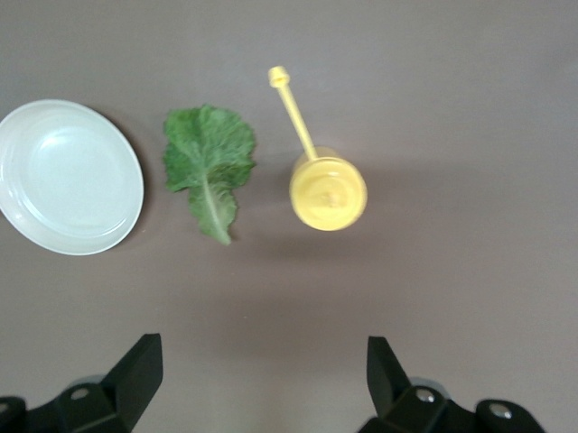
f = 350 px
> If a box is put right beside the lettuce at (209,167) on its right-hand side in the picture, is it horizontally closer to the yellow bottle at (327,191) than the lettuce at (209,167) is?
Yes
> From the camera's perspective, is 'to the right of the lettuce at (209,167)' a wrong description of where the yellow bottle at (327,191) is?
No
